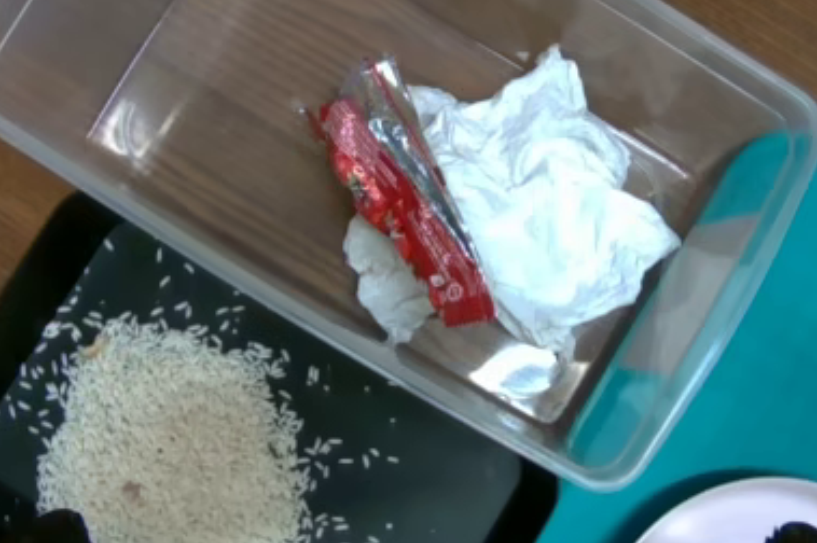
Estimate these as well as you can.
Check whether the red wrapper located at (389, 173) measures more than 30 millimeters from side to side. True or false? True
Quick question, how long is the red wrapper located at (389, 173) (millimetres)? 123 millimeters
